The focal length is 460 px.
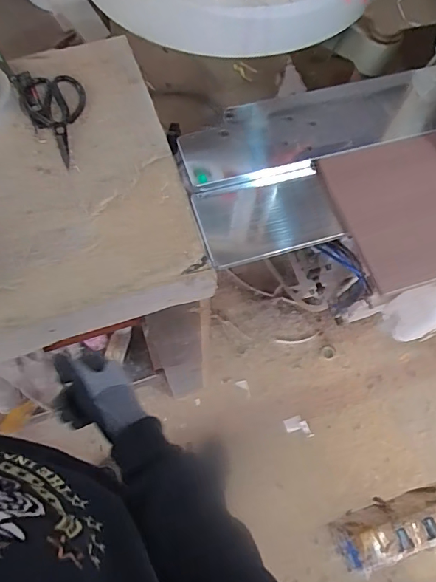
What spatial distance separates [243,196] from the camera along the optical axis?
1.31 metres

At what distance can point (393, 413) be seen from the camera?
5.196 ft

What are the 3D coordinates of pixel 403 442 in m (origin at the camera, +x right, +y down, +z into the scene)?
(0.621, 0.505, 1.547)

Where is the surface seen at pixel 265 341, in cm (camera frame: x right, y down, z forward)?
(17.2, 18.1, 165.1)

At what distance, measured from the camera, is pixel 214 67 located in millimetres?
1979

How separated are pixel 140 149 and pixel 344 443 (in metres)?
1.20

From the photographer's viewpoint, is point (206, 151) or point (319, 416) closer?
point (206, 151)

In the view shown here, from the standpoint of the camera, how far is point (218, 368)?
1624 mm

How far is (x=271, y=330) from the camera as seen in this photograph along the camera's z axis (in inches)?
65.23

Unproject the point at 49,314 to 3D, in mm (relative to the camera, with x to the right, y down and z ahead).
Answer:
(-240, 33, 663)

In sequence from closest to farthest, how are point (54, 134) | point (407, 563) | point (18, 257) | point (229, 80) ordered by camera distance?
point (18, 257)
point (54, 134)
point (407, 563)
point (229, 80)

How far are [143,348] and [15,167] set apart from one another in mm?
706

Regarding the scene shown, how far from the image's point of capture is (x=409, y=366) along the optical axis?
1.63 metres

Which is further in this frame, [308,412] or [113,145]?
[308,412]

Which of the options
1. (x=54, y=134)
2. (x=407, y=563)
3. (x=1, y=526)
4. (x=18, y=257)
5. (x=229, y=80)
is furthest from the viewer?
(x=229, y=80)

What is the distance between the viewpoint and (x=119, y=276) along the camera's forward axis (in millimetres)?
688

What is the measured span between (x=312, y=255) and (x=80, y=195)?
44.6 centimetres

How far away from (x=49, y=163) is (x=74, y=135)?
0.07 meters

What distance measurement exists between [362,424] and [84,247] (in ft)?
4.03

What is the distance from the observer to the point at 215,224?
1407 mm

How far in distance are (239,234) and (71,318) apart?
0.84m

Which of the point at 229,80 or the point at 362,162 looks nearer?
the point at 362,162

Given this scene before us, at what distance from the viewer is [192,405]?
1.57 meters
